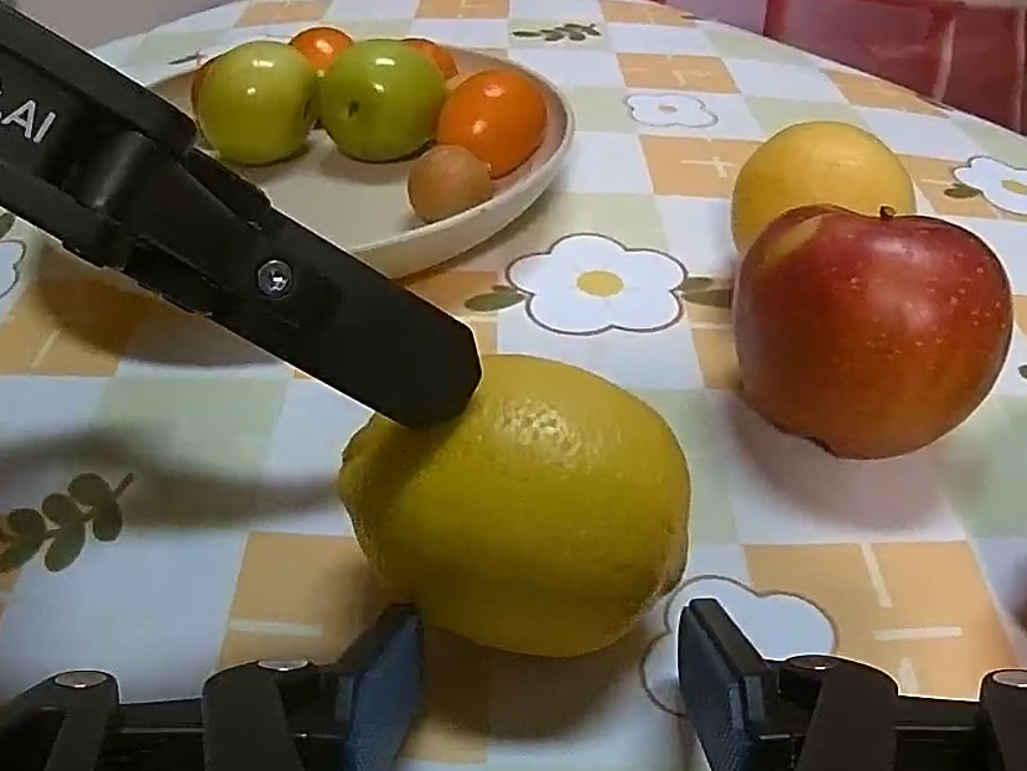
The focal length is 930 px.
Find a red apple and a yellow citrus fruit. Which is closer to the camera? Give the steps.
Red apple: at (872, 329), depth ≈ 18.5 cm
Yellow citrus fruit: at (534, 519), depth ≈ 12.8 cm
Depths: 12.8 < 18.5
Closer to the camera: yellow citrus fruit
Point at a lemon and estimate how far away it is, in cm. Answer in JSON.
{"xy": [817, 161], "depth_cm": 24.2}
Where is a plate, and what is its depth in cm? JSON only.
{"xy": [356, 206], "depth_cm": 30.6}
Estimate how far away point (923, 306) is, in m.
0.183
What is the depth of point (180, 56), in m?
0.455
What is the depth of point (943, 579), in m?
0.191
